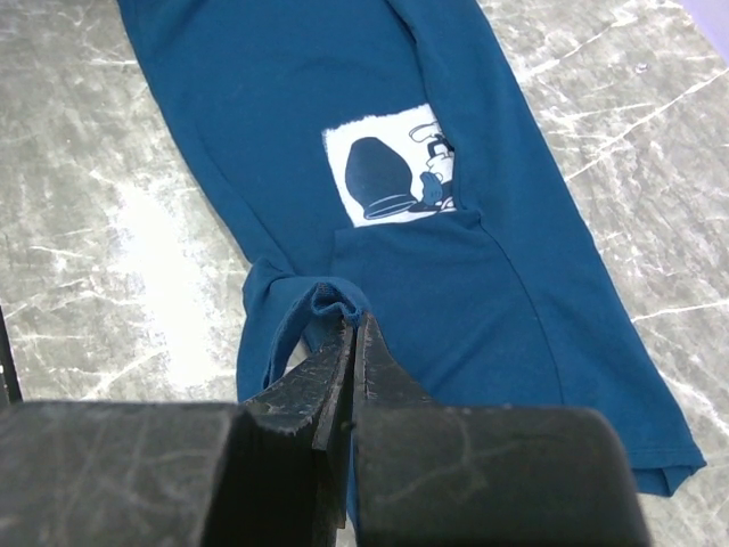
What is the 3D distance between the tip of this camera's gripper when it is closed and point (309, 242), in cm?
22.7

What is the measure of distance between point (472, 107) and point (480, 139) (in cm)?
3.4

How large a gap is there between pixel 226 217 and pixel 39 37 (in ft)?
0.842

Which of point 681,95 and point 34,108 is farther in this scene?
point 681,95

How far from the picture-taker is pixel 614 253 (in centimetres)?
38.8

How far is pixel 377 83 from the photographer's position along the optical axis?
1.366 ft

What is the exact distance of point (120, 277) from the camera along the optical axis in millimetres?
353

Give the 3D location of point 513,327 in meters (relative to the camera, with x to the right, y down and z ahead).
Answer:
(0.112, 0.045, 0.357)

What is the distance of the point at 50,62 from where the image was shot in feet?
1.321

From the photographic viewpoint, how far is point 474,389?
340 mm

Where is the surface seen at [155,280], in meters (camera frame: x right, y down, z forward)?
(-0.173, 0.008, 0.354)

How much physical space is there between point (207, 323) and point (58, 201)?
0.166 meters

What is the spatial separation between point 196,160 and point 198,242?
0.074m

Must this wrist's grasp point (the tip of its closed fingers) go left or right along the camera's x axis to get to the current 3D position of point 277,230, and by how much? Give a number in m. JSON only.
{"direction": "left", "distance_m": 0.073}

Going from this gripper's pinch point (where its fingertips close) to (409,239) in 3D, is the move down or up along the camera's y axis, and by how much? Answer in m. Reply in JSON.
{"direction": "up", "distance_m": 0.045}

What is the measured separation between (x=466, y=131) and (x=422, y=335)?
0.616 ft

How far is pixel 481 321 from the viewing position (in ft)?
1.168

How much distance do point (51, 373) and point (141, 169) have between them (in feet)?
0.576

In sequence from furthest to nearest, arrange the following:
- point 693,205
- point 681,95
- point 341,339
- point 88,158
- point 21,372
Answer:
point 681,95, point 693,205, point 88,158, point 21,372, point 341,339

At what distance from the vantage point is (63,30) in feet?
1.354

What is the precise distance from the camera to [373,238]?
1.212ft

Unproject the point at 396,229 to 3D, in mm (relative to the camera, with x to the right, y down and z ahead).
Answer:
(20, -35, 374)

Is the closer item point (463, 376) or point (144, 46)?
point (463, 376)

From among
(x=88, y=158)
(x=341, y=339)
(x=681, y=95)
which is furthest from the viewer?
(x=681, y=95)

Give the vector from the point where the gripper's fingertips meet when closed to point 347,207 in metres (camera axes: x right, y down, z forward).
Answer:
(-0.016, -0.072, 0.230)

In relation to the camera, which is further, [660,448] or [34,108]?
[34,108]

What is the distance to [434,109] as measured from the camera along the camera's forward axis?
409 millimetres
